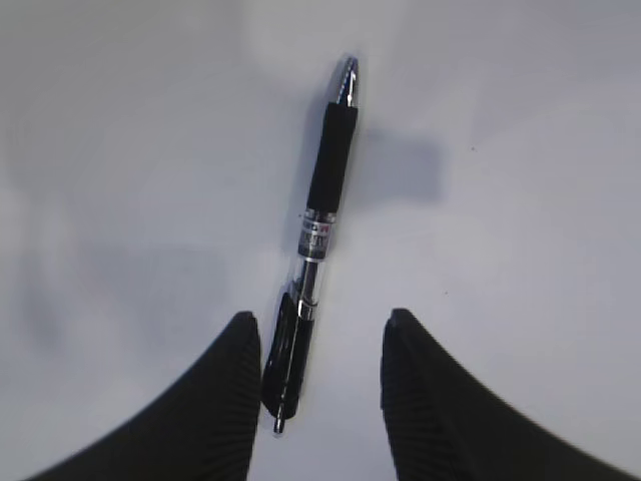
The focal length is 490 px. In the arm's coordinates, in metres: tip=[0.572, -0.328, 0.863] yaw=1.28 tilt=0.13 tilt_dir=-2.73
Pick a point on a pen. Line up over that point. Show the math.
Pen: at (298, 303)
Where the gripper would land: (329, 236)
Gap right in the image ≈ -0.012 m
Gap up in the image ≈ -0.027 m
Image right, in the arm's axes = (cos(yaw), sin(yaw)) = (cos(1.28), sin(1.28)) = (0.287, 0.958)
Image up, in the arm's axes = (-sin(yaw), cos(yaw)) = (-0.958, 0.287)
Move = gap right · image right + gap up · image up = -0.012 · (0.287, 0.958) + (-0.027) · (-0.958, 0.287) = (0.022, -0.019) m
Target = tip + move = (0.572, -0.328) + (0.022, -0.019) = (0.594, -0.347) m
Distance to move = √(0.022² + (-0.019)²) = 0.029 m
Lined up to begin with (within 0.02 m)? 0.029 ≥ 0.02, so no
